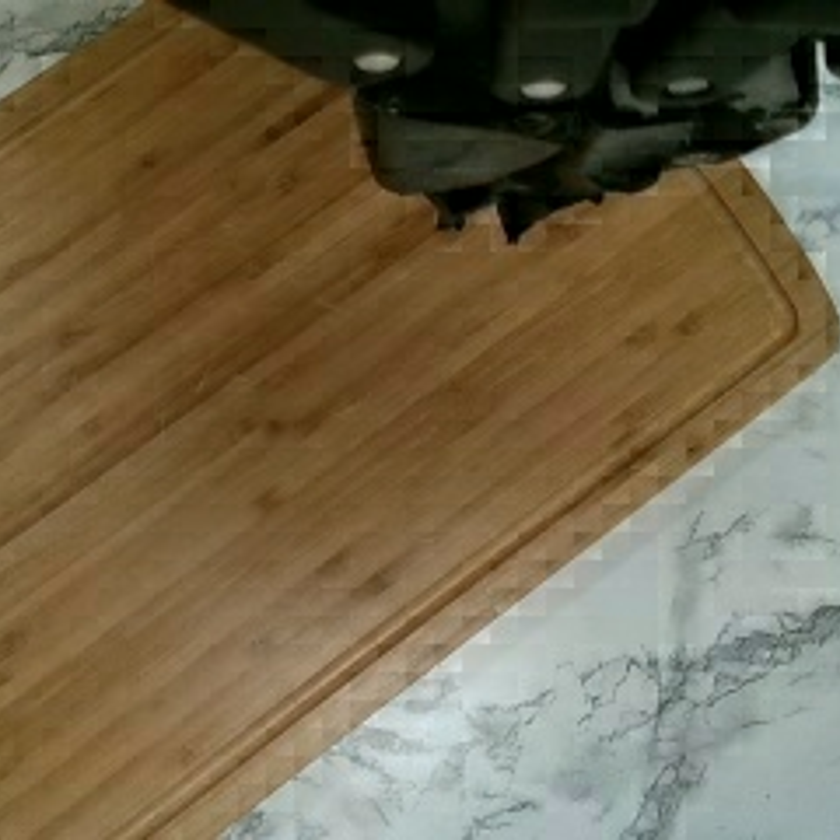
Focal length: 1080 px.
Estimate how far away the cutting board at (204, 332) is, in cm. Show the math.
Physical span ~ 29.3 cm
Edges: (32, 82), (432, 661)
Span in the image = sqrt((432 - 32)**2 + (661 - 82)**2) = 704 px
Distance from the camera = focal length * physical span / span in the image = 1080 * 29.3 / 704 = 44.9 cm
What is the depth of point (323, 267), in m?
0.440
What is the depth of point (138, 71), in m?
0.464
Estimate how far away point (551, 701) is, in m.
0.414
